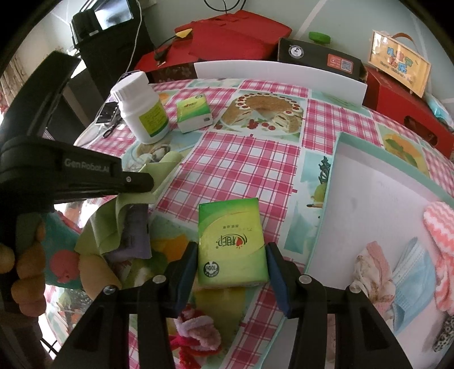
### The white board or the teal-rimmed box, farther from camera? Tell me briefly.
Farther: the white board

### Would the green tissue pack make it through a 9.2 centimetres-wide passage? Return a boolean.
true

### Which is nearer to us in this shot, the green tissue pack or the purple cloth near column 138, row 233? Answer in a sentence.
The green tissue pack is closest.

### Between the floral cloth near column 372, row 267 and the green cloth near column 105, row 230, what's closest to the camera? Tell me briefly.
the floral cloth

